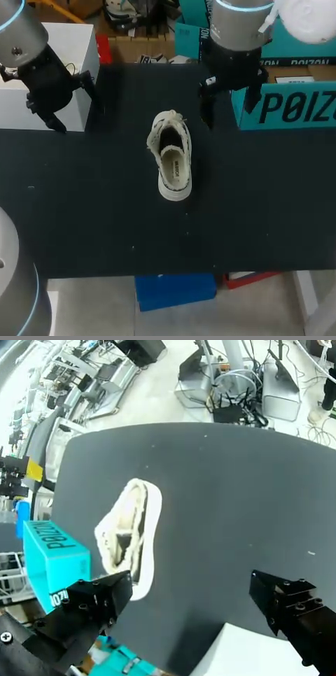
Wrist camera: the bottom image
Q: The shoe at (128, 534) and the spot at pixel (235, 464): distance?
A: About 9.1 inches, straight-line.
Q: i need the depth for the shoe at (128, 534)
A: I'd say 11.3 inches.
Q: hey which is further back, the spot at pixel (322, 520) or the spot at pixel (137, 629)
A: I think the spot at pixel (137, 629).
